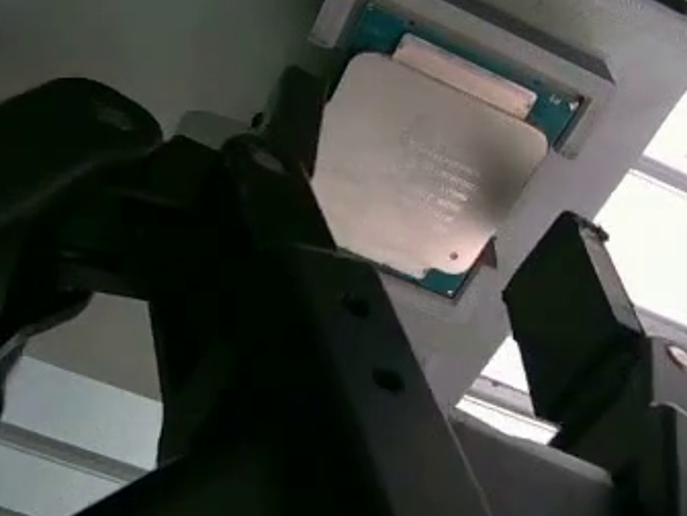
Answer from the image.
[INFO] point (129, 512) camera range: 6.5 centimeters
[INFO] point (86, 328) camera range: 21.2 centimeters
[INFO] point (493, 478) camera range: 8.2 centimeters
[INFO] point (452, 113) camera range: 15.4 centimeters
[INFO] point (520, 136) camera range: 15.5 centimeters
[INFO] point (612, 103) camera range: 16.4 centimeters
